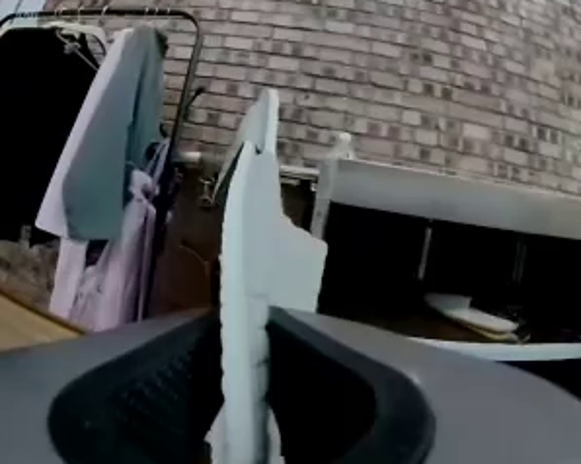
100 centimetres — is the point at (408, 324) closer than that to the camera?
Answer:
Yes
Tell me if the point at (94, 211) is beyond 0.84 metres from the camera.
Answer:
No
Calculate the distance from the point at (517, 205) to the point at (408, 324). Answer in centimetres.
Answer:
33.0 centimetres
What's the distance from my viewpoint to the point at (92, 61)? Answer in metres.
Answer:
0.773 metres
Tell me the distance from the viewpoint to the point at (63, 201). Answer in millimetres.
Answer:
492 millimetres
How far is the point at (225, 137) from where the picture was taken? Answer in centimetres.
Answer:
93.1 centimetres
